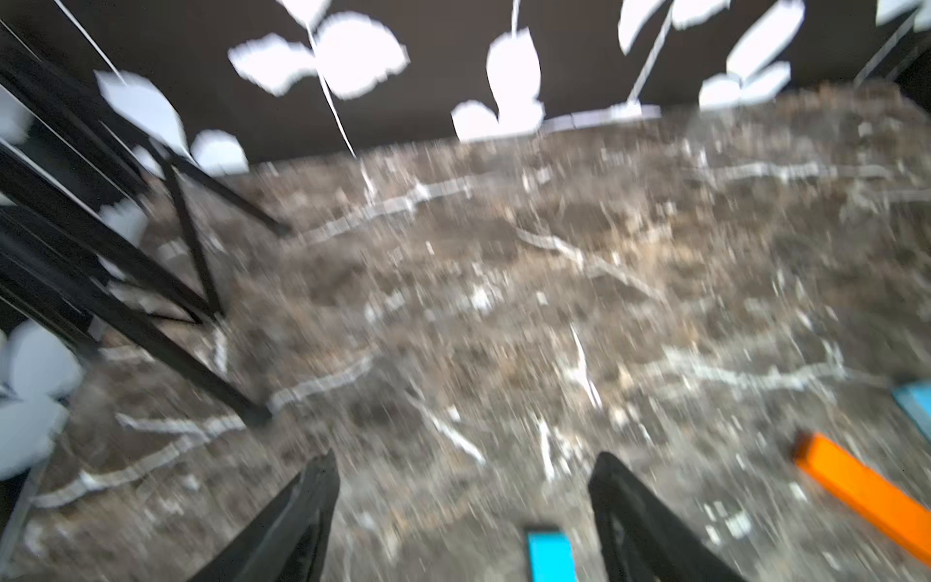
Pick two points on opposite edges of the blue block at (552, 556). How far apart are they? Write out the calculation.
Physical size: about 3.0 cm
Edge pixels: (530, 559), (572, 555)
Apparent size = sqrt((572 - 530)^2 + (559 - 555)^2) = 42 px
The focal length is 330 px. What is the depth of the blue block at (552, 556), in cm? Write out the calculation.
Distance = focal length * physical size / apparent size = 330 * 3.0 / 42 = 23.6 cm
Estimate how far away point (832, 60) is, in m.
0.495
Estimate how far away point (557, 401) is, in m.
0.290
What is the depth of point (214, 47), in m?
0.363
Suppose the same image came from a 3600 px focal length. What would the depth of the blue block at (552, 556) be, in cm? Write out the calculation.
Distance = focal length * physical size / apparent size = 3600 * 3.0 / 42 = 257.1 cm
